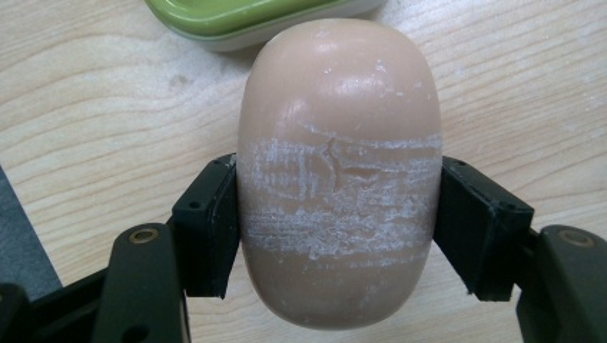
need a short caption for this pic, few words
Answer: Gripper holding a worn soap bar
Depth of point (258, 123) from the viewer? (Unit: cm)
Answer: approximately 7.7 centimeters
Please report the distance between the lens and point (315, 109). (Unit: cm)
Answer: approximately 7.3 centimeters
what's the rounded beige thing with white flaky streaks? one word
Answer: soap
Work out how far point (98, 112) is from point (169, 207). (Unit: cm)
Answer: approximately 5.3 centimeters
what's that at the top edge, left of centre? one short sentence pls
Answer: It's a shiny green plastic item with rounded corners and a pale base, only partly in view.
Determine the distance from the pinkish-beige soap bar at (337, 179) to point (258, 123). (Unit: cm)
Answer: approximately 2.4 centimeters
